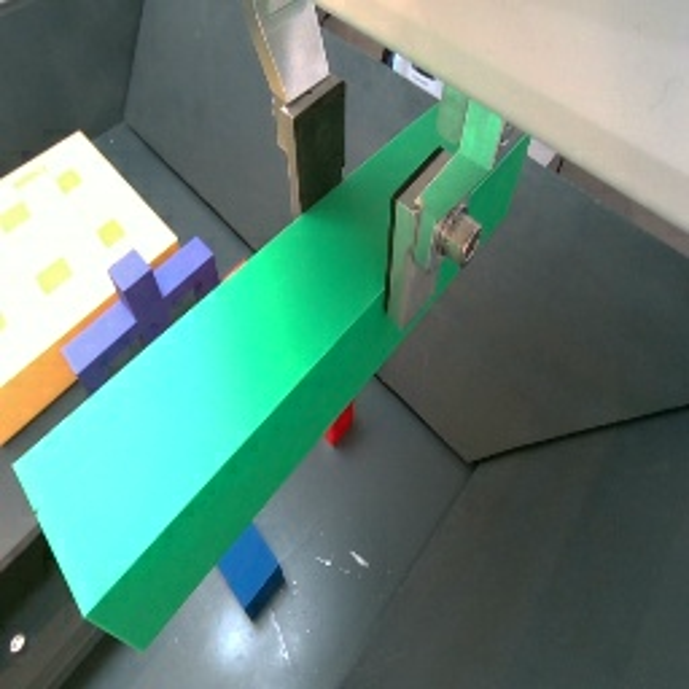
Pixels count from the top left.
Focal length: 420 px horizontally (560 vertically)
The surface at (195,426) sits 0.11 meters from the camera.
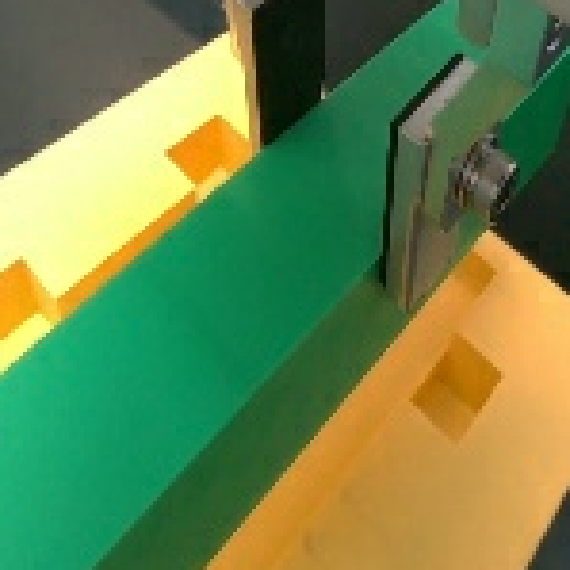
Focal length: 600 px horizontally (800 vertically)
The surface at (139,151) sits 0.27 meters from the camera.
